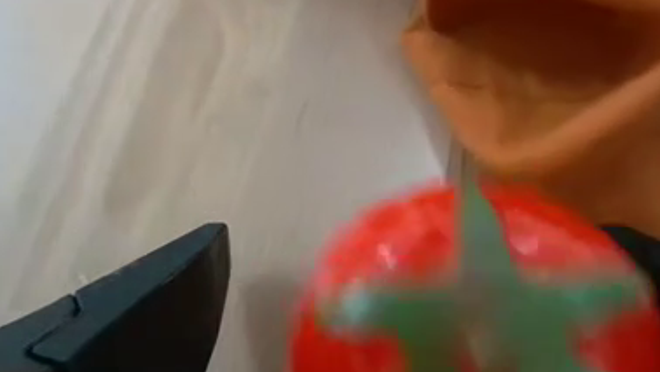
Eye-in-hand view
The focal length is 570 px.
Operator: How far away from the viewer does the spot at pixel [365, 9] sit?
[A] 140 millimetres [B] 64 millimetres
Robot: A
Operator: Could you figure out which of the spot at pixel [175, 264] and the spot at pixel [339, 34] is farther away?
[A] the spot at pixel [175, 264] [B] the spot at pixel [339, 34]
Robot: B
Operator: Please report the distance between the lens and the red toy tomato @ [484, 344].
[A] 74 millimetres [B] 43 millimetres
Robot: A
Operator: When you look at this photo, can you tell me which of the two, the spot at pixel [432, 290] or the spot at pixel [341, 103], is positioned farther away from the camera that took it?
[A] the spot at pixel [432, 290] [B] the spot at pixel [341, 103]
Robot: B
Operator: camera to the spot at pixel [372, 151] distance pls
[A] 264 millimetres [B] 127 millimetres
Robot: B
